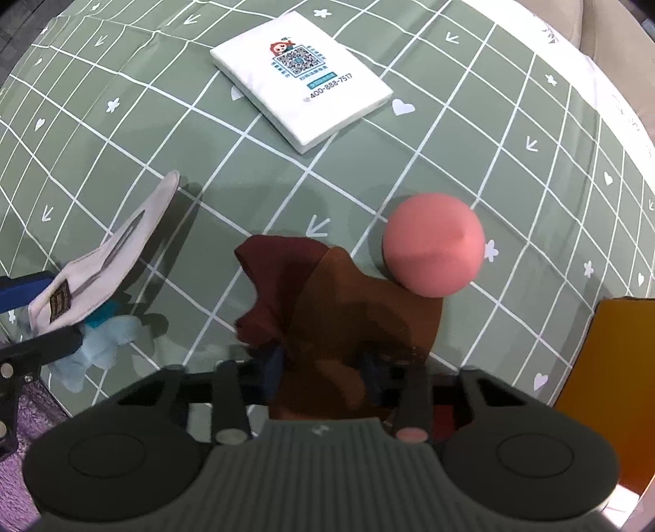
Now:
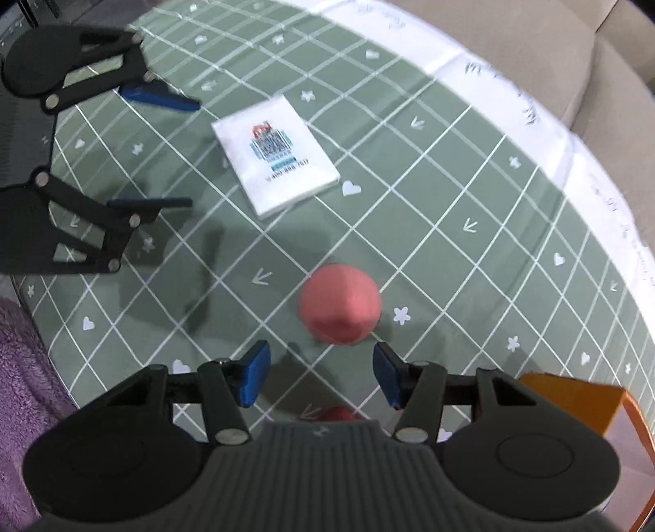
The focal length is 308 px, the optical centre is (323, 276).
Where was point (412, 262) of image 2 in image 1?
[487, 188]
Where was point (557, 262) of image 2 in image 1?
[607, 181]
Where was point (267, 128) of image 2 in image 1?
[288, 44]
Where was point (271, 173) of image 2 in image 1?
[309, 92]
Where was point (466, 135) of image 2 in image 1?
[500, 51]
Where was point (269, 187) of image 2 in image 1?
[309, 109]
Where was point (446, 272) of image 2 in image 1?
[522, 196]
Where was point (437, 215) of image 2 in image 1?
[499, 133]
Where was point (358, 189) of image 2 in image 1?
[411, 108]
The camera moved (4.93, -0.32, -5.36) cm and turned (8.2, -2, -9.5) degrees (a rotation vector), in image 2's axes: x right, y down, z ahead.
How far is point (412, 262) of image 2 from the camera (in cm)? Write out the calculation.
Match in image 1: (487, 188)
Lens distortion: too large to triangulate
Depth ≈ 22.2 cm
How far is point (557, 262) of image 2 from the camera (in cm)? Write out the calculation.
Match in image 1: (607, 181)
Lens distortion: too large to triangulate
Depth ≈ 22.3 cm
